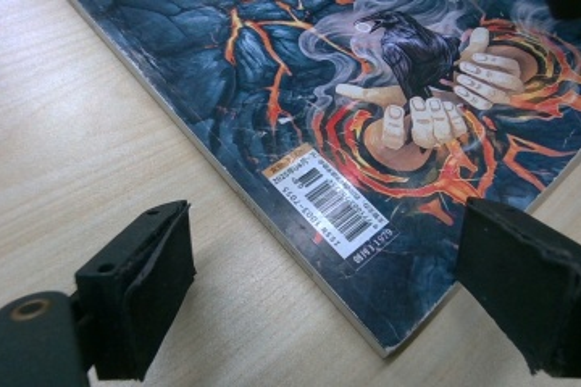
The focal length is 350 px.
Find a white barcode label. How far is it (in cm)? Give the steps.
Position in the image: (317, 189)
Edges: (285, 159), (367, 241)
Apparent span = √((367 − 285)² + (241 − 159)²) = 116 px
Actual span ≈ 3.9 cm
Depth = focal length × actual span / apparent span = 350 × 3.9 / 116 = 11.8 cm
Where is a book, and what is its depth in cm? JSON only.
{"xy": [368, 110], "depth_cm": 13.4}
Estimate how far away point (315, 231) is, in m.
0.107
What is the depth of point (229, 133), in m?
0.125
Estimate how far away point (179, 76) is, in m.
0.140
